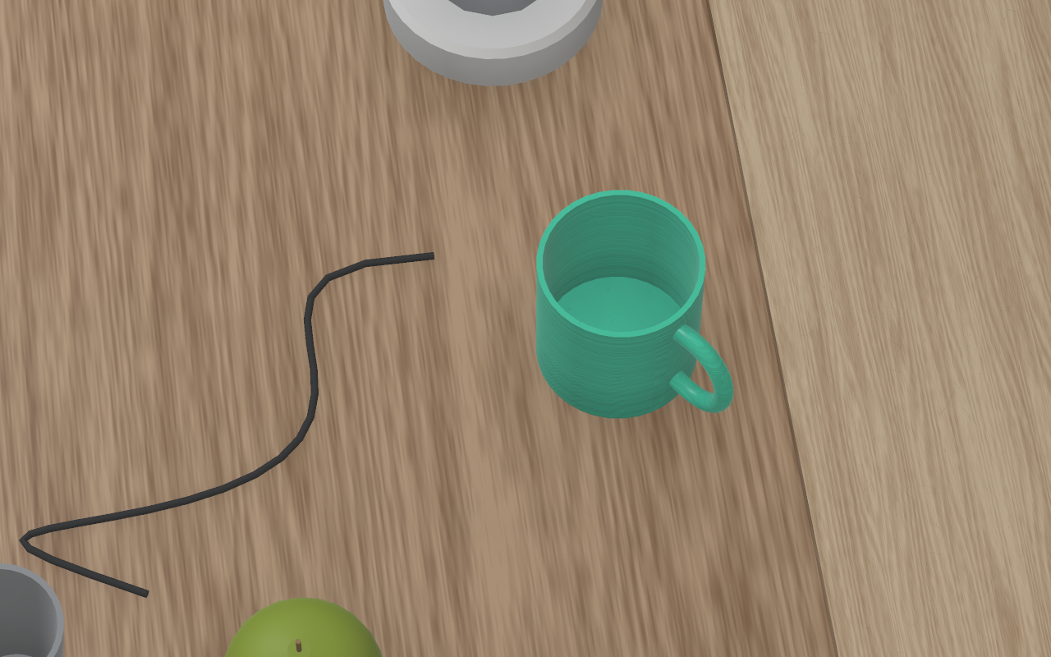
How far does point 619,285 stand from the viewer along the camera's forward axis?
188.9cm

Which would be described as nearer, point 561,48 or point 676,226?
point 676,226

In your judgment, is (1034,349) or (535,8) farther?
(1034,349)

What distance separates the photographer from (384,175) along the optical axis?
1.93m

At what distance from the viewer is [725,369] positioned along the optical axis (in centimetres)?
179.2

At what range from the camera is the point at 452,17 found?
6.335 ft

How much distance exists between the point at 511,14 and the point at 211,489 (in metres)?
0.31

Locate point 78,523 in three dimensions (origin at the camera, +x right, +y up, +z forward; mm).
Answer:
(-226, -98, 1824)

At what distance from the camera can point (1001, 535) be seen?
2701 mm

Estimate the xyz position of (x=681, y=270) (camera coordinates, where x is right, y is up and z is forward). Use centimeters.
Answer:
(8.0, 3.0, 185.1)

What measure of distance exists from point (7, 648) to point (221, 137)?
0.32 m

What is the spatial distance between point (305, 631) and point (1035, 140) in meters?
1.29

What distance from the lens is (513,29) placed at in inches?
75.89

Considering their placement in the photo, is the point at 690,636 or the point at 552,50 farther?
the point at 552,50

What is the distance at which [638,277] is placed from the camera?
1.89 m

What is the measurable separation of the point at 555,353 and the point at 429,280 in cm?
10.2

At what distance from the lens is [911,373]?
276.6 centimetres

